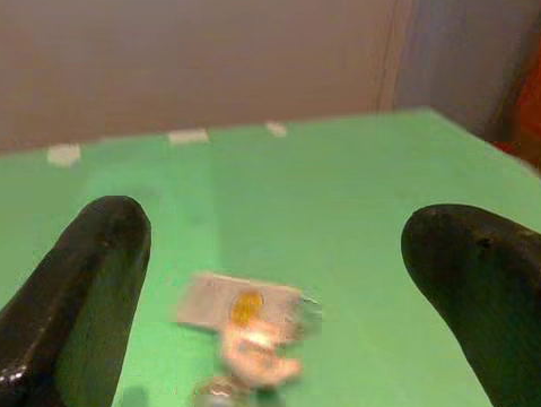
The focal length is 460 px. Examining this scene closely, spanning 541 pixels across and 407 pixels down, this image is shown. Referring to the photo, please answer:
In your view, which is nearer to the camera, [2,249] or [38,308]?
[38,308]

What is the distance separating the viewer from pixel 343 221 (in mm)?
388

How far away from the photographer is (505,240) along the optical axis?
7.7 centimetres

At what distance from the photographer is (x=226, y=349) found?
265 mm

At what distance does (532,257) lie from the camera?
0.239 ft

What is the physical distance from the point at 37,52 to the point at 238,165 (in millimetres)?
558

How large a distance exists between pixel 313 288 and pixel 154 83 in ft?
2.194

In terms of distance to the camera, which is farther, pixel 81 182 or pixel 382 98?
pixel 382 98

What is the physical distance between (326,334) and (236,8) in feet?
2.349

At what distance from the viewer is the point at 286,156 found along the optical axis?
1.570ft

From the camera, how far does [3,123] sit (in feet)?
2.722

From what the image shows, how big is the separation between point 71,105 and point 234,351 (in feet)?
2.403

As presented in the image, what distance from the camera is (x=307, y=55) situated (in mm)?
919

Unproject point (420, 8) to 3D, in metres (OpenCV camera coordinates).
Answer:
(0.306, -0.399, 0.933)

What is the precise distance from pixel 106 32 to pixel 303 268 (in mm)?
670

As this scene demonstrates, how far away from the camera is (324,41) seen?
0.913 m

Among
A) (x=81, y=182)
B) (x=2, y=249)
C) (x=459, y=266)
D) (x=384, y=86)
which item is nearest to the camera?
(x=459, y=266)

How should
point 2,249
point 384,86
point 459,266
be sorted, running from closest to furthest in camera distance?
1. point 459,266
2. point 2,249
3. point 384,86

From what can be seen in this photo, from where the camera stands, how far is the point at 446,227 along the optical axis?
90mm

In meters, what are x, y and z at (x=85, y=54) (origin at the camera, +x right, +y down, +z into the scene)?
(-0.340, -0.272, 0.807)

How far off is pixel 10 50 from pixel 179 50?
0.297 m

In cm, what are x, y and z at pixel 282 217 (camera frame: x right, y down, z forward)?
(1.0, 1.2, 38.8)

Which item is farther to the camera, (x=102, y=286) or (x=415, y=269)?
(x=415, y=269)
